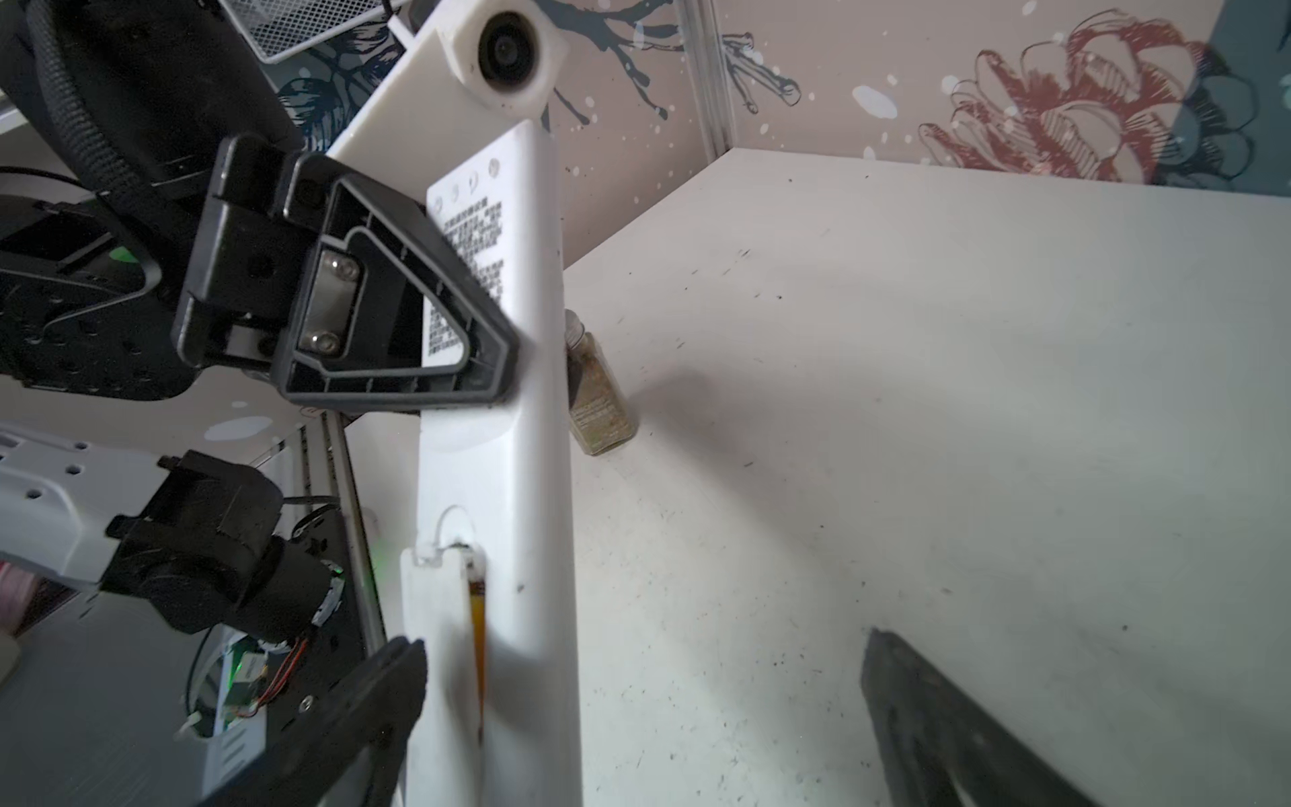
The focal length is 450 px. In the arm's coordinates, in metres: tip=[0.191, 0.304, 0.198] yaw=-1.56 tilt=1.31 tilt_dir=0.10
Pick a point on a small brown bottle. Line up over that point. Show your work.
Small brown bottle: at (602, 424)
Spot straight below the gripper: (765, 805)
Gap right in the picture ≈ -0.083 m
Gap up in the picture ≈ 0.229 m
Picture right, in the arm's axes = (cos(yaw), sin(yaw)) = (cos(-1.56), sin(-1.56)) = (0.011, -1.000)
Picture up, in the arm's axes = (-sin(yaw), cos(yaw)) = (1.000, 0.011)
Move = gap right · picture right + gap up · picture up = -0.083 · (0.011, -1.000) + 0.229 · (1.000, 0.011) = (0.228, 0.086) m
New position = tip + move = (0.191, 0.304) + (0.228, 0.086) = (0.419, 0.390) m
Distance to move = √(0.228² + 0.086²) = 0.244 m
Lined up before the move (within 0.02 m)? 0.244 ≥ 0.02, so no
